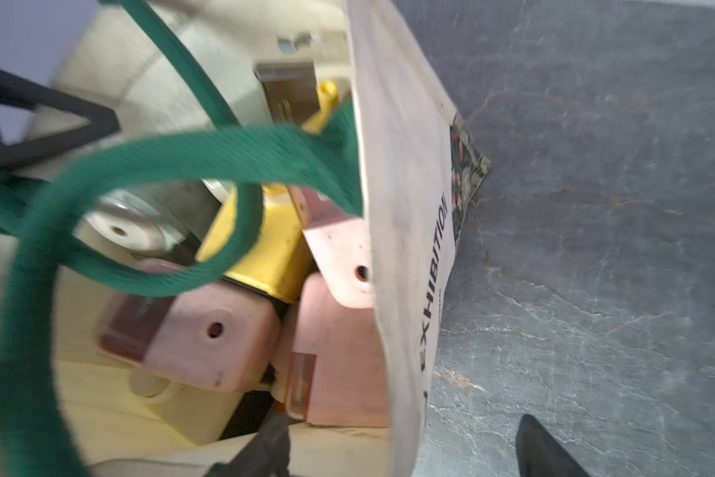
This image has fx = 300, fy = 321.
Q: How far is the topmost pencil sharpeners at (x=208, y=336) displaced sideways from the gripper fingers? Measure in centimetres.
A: 10 cm left
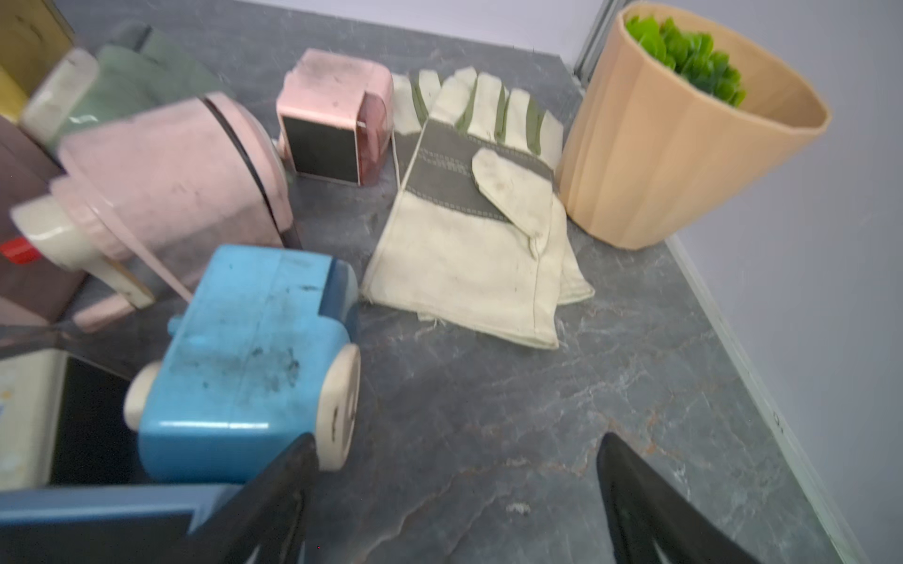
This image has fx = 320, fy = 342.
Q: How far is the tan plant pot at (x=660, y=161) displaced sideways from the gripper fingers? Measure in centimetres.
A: 13 cm right
